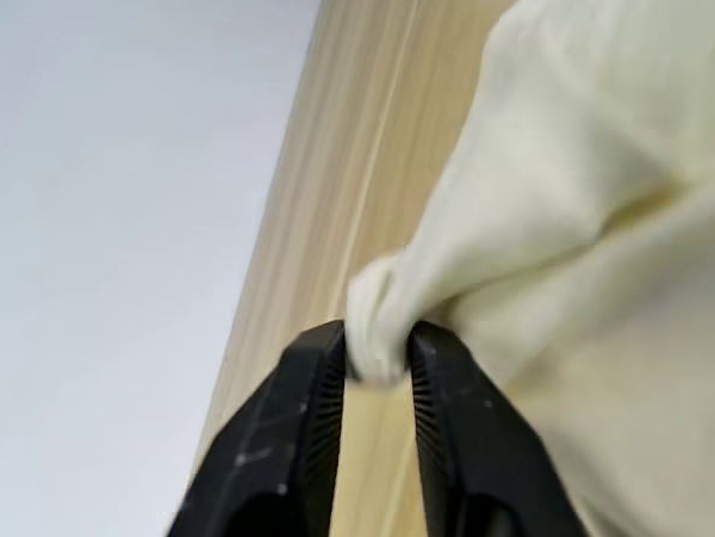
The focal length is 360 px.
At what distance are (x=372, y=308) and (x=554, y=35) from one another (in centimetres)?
10.1

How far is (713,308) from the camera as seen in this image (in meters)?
0.072

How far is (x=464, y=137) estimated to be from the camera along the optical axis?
12.0cm

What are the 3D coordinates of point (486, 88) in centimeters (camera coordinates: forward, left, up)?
(12.6, -4.4, 6.1)

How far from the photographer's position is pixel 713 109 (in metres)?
0.085

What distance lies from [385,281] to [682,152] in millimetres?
79

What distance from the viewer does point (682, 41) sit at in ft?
0.300

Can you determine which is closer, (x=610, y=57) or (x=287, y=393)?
(x=287, y=393)

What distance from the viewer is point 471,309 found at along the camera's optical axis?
9.3 centimetres

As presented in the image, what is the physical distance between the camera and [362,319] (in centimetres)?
8.7

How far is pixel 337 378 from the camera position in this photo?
0.076 metres

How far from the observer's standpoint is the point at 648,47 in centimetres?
9.7

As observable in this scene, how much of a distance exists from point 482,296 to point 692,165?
0.190 ft

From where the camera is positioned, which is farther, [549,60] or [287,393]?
[549,60]

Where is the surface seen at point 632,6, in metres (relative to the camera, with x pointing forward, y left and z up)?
(0.101, -0.077, 0.073)

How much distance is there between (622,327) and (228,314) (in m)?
0.558

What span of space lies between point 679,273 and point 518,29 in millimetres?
96

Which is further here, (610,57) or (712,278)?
(610,57)

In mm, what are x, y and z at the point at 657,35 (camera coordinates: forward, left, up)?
(96, -80, 62)

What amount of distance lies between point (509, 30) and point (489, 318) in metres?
0.104

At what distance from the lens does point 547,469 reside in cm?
5.3
